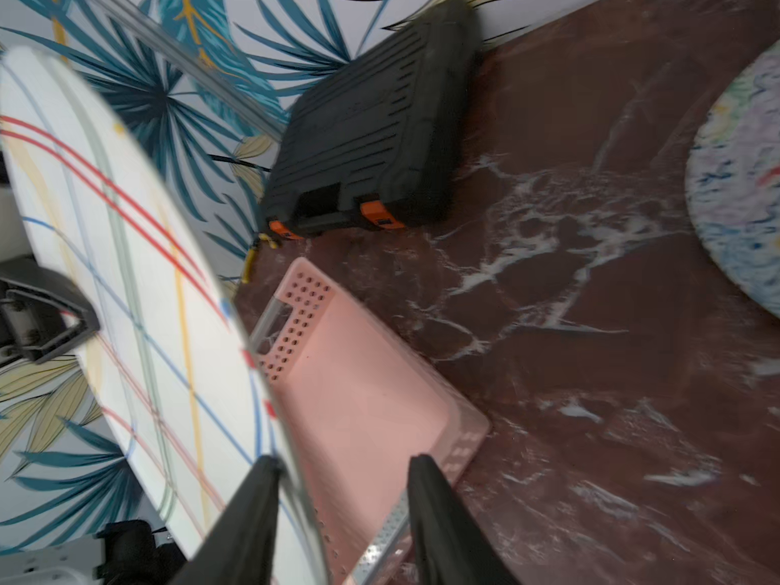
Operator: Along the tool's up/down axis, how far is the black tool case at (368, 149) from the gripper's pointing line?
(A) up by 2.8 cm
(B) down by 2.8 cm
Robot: (A)
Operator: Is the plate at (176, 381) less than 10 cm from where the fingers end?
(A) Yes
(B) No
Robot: (A)
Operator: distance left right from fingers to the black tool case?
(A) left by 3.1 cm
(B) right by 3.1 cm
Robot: (B)
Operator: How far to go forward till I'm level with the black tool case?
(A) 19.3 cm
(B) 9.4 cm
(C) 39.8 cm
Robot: (C)
